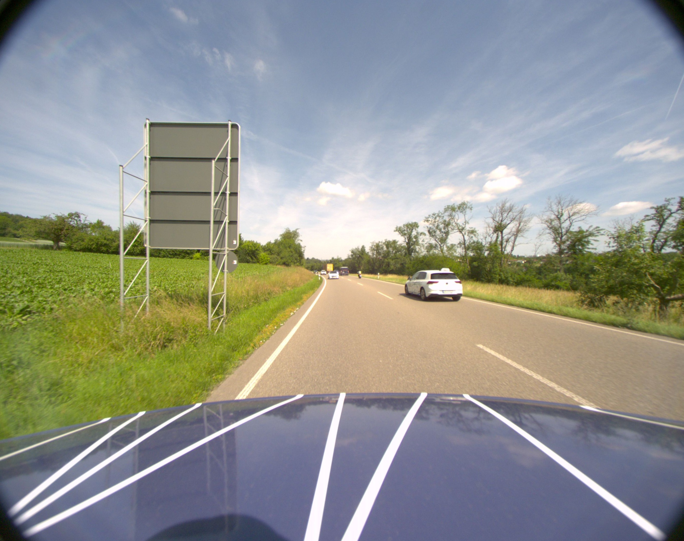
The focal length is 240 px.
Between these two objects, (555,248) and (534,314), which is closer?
(534,314)

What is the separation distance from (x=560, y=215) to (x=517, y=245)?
8.10 m

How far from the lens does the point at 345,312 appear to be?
375 inches

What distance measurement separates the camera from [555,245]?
143ft

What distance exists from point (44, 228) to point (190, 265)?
31719 mm

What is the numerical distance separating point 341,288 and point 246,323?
46.6ft

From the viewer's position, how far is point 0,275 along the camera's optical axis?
45.8ft

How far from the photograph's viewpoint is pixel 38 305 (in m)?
6.86

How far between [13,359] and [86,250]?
194 ft

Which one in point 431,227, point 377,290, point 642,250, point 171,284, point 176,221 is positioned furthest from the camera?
point 431,227

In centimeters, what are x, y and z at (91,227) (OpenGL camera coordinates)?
(-4795, 861, -4580)

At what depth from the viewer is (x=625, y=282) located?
32.9 ft

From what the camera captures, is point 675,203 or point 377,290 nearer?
point 377,290

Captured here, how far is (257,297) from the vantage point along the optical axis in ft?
36.1

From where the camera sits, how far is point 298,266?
174 ft

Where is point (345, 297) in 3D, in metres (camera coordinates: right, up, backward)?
(0.12, -1.48, -14.35)

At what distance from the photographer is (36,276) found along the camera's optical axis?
14.0 m

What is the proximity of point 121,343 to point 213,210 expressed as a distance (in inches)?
138

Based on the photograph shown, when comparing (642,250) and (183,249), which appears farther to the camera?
(642,250)

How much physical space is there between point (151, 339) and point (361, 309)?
692 cm

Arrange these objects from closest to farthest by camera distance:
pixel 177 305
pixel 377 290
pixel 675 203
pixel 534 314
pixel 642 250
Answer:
pixel 177 305 < pixel 534 314 < pixel 642 250 < pixel 377 290 < pixel 675 203

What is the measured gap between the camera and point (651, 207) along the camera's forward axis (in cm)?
3883

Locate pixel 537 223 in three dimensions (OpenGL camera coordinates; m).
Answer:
(36.05, 9.23, -44.58)
